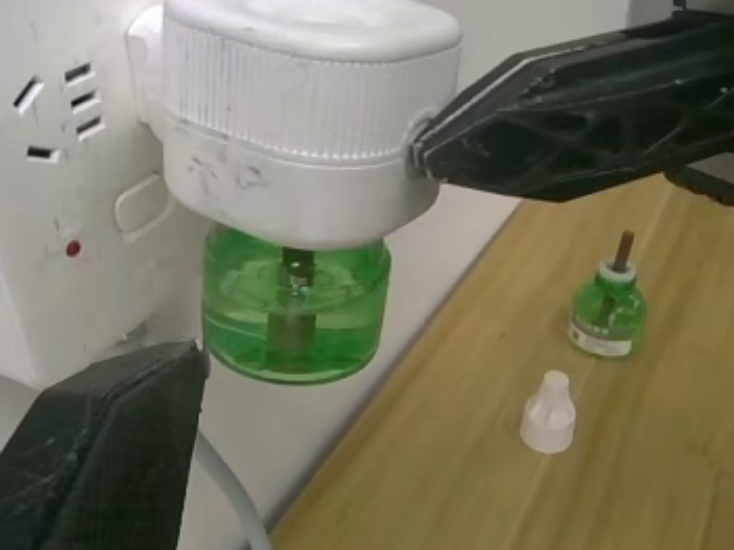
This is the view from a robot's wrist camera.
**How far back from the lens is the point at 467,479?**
About 38.2 cm.

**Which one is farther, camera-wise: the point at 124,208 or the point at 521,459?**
The point at 521,459.

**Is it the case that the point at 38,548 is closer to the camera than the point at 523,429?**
Yes.

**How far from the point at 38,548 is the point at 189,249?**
About 15.6 cm.

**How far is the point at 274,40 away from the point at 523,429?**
About 29.8 cm.

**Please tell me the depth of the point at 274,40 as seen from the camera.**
About 14.2 cm.

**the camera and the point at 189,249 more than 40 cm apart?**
No.

